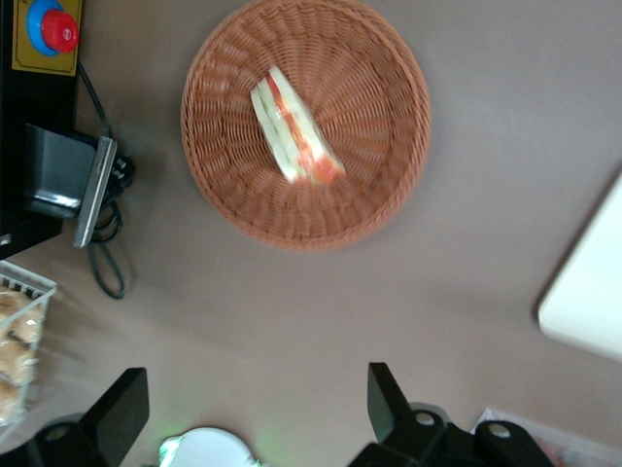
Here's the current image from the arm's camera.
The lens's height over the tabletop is 509 mm.
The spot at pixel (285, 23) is 31 mm above the tabletop.
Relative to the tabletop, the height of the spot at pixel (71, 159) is 68 mm.
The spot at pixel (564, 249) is 0 mm above the tabletop.
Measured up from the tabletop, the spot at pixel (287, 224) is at 29 mm.
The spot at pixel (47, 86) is 69 mm above the tabletop.
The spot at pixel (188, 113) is 56 mm above the tabletop.
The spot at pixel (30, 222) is 80 mm above the tabletop.
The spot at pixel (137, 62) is 0 mm above the tabletop.
